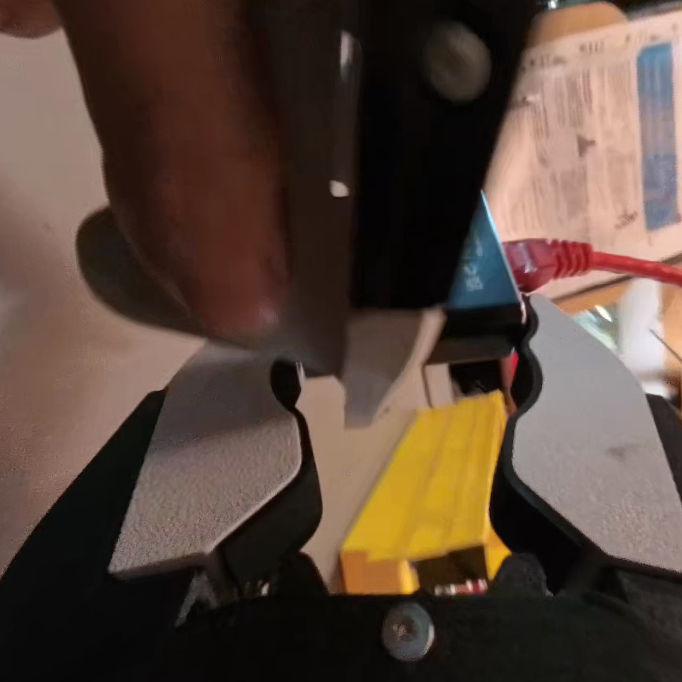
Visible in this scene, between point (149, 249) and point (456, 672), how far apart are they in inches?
2.43

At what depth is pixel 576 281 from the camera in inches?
20.38

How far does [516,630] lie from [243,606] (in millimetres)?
32

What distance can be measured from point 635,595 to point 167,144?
0.080 meters

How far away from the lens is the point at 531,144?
0.457m

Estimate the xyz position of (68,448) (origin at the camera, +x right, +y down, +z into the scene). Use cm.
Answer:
(-8.3, 3.3, 15.6)

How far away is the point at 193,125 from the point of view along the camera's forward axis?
51 millimetres

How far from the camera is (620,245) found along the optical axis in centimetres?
50.9

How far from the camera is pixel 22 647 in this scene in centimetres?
6.0

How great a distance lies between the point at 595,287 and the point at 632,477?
54.7 centimetres

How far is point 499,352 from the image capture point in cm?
11.1

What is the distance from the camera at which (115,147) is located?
0.172 feet

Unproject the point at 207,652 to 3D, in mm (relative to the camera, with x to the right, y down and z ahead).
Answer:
(-14, 34, 52)

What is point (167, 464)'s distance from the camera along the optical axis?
8.0 centimetres

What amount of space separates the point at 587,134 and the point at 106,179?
55.6 centimetres

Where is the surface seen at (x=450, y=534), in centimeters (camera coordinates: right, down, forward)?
(7.2, 12.2, 27.8)

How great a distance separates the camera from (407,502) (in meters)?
0.340
